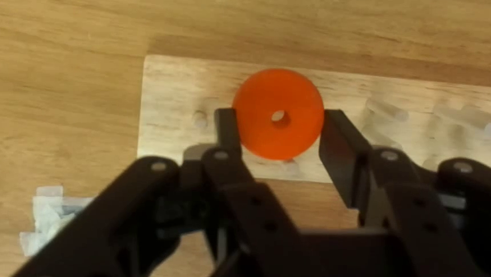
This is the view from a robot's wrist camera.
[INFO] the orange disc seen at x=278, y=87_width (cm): 3.6
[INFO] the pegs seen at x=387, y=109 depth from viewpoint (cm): 19.1
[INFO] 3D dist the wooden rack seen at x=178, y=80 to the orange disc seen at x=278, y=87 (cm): 4.7
